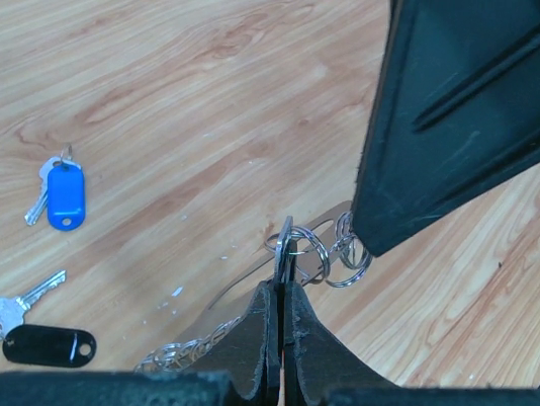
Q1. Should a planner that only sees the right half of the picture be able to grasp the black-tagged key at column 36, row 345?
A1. no

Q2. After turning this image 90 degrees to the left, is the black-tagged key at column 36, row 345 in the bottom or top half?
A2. bottom

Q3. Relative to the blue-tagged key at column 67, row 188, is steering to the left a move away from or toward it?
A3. toward

